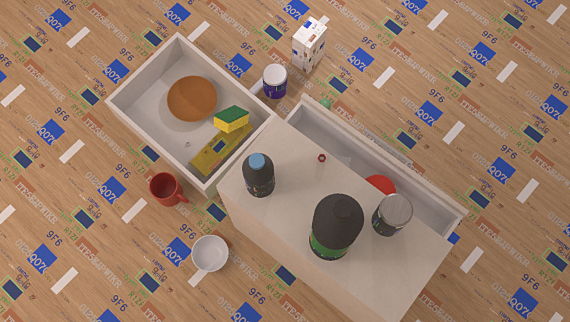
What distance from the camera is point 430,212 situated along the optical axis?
1385 mm

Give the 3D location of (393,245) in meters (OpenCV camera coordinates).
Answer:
(0.228, 0.178, 1.254)

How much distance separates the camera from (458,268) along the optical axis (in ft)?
5.550

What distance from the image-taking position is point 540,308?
1659mm

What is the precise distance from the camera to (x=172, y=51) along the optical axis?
1816 mm

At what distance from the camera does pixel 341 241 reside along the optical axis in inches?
40.16

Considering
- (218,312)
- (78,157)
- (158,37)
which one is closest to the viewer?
(218,312)

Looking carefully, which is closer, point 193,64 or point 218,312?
point 218,312

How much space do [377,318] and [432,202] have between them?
284 mm

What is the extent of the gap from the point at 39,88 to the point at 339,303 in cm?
113.1

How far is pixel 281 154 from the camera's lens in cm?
131.3

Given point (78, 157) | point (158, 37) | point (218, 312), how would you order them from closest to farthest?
point (218, 312), point (78, 157), point (158, 37)

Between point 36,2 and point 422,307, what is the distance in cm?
153.8

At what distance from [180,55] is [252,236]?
0.643 m

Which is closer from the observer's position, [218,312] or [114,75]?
[218,312]

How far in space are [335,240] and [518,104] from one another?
107.8 centimetres

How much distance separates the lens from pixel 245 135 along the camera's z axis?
5.707ft

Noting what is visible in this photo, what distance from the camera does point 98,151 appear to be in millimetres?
1799

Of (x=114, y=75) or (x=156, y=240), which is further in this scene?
(x=114, y=75)

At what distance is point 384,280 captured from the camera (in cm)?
123.3

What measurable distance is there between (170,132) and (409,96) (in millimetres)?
742

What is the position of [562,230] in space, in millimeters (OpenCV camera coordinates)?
(799, 200, 1722)

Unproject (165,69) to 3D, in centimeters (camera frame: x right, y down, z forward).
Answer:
(-37.2, -28.5, 185.4)
